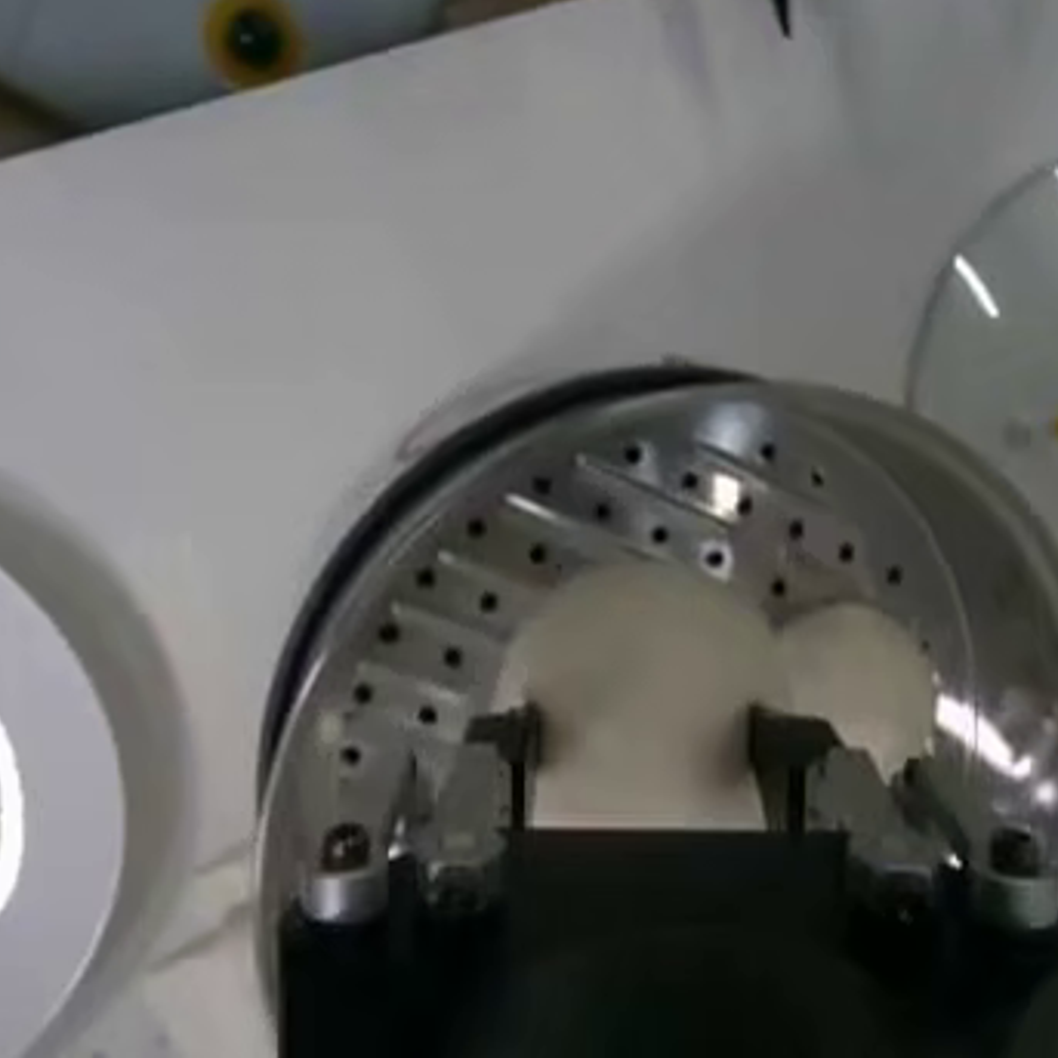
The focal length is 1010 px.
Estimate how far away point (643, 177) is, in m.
0.505
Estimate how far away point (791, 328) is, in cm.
54.0
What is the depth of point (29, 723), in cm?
44.4
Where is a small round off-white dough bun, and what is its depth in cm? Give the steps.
Pixel: (855, 661)
Opposite edges: (786, 625), (933, 727)
Span in the image = sqrt((933 - 786)^2 + (727 - 625)^2) = 179 px
Real span ≈ 7.3 cm
Distance = focal length * real span / span in the image = 1010 * 7.3 / 179 = 41.2 cm
